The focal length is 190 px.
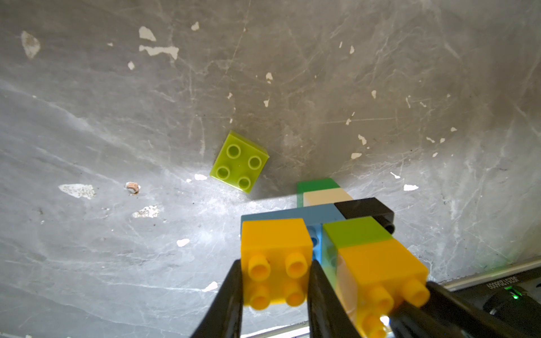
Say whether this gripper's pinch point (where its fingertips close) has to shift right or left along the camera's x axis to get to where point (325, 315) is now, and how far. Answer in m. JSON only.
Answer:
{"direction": "right", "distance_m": 0.018}

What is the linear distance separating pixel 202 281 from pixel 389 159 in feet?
0.674

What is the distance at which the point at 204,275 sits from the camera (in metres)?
0.179

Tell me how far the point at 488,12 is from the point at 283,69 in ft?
0.552

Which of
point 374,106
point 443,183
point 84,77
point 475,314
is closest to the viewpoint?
point 475,314

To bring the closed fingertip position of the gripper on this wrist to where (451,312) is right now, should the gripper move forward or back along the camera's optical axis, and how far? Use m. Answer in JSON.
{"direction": "back", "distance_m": 0.022}

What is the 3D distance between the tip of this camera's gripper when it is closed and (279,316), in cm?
15.8

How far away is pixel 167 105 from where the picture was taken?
5.23 inches

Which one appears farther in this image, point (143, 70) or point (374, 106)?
point (374, 106)

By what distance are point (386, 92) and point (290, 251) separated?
143 mm

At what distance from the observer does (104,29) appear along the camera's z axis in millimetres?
116

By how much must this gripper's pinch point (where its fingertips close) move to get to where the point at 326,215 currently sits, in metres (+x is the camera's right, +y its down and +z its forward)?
(0.034, -0.022, 0.022)

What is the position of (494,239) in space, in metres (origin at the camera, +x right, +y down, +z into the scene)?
(0.270, 0.084, 0.227)

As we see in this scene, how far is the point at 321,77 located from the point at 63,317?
297mm

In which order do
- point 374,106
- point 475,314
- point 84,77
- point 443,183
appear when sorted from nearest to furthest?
point 475,314, point 84,77, point 374,106, point 443,183

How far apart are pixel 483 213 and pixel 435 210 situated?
67 millimetres

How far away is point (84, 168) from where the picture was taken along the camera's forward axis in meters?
0.137

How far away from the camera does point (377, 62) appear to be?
146mm

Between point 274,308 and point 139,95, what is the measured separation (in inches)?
8.91

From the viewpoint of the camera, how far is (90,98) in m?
0.125

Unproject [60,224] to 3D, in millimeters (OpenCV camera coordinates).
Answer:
(-164, 43, 146)

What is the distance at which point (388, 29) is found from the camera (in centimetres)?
14.0

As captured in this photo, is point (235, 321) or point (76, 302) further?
point (76, 302)

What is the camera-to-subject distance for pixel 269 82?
13.9 centimetres

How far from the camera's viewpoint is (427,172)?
18.4 cm

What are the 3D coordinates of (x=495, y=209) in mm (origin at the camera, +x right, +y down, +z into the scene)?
(253, 47, 213)

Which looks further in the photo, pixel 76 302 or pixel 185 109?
pixel 76 302
